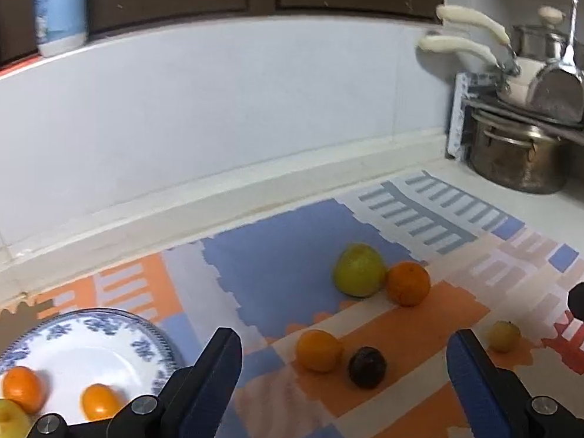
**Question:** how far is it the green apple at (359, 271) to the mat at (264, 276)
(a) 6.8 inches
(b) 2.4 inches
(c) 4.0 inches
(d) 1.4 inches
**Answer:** c

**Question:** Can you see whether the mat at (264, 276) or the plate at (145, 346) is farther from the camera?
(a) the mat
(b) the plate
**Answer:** a

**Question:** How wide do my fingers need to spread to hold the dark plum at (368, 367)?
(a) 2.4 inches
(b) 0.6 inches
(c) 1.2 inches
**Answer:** c

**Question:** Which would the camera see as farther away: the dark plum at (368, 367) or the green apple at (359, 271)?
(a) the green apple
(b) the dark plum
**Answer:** a

